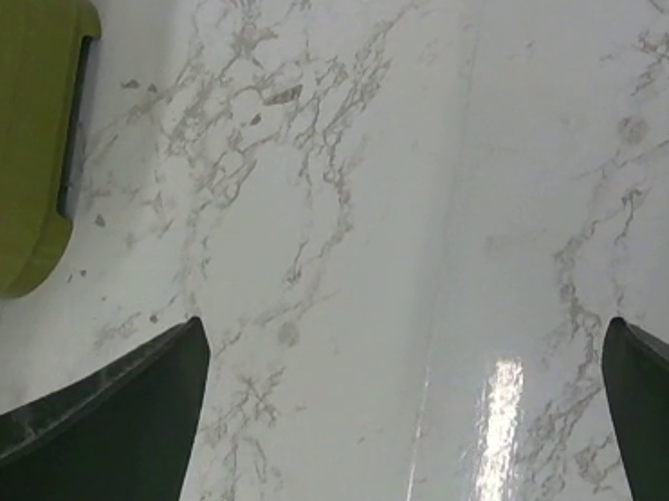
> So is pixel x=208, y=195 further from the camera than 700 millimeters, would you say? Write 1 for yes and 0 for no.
0
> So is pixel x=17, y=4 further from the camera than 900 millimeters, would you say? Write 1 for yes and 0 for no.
0
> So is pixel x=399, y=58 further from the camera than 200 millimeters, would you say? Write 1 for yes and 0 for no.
1
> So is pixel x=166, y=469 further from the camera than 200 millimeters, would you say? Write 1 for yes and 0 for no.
0
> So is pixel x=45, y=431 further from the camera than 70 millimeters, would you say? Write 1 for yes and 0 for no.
1
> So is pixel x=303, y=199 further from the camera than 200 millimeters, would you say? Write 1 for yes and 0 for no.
1
